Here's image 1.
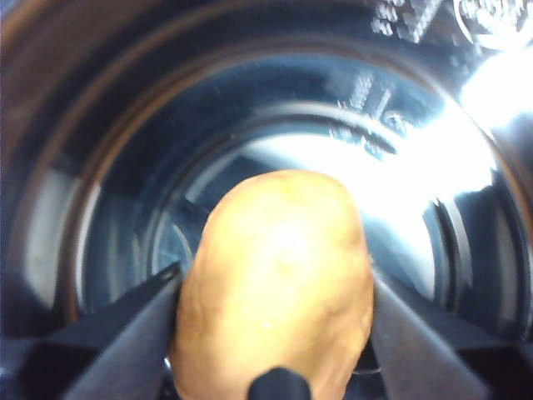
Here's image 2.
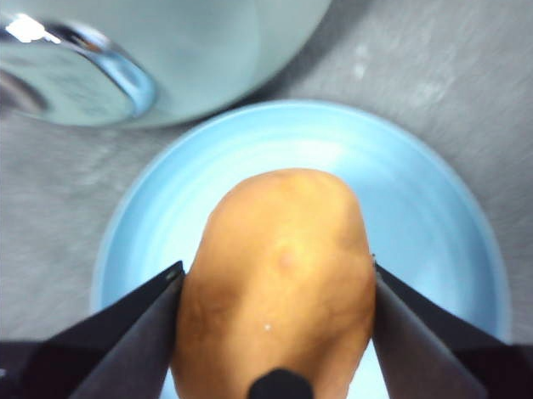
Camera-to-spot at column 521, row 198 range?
0.214 m
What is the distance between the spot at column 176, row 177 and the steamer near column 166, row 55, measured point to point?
0.077 m
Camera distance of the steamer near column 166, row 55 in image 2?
0.166 m
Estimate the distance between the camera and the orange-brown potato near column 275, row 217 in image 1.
0.101 m
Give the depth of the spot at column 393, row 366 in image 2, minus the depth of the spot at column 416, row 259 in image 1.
-0.059 m
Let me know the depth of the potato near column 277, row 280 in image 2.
0.091 m
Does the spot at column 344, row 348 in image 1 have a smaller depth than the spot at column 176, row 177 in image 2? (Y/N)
Y
